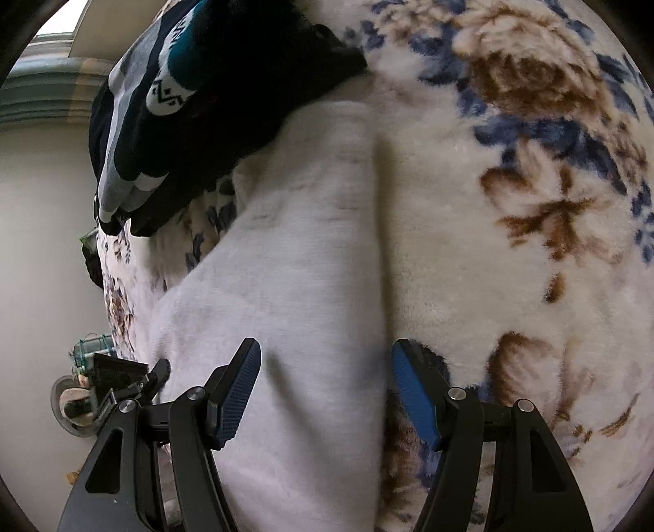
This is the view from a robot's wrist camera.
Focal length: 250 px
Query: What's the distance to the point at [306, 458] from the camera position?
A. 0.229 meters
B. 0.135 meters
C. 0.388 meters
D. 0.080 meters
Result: B
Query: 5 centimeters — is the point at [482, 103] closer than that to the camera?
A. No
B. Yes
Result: A
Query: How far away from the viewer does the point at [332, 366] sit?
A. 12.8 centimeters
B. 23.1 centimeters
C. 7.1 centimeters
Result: A
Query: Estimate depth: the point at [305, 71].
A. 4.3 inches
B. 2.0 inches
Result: A
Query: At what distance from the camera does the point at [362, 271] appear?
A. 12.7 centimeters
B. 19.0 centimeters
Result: A
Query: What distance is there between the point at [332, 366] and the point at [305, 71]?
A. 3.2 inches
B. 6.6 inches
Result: B
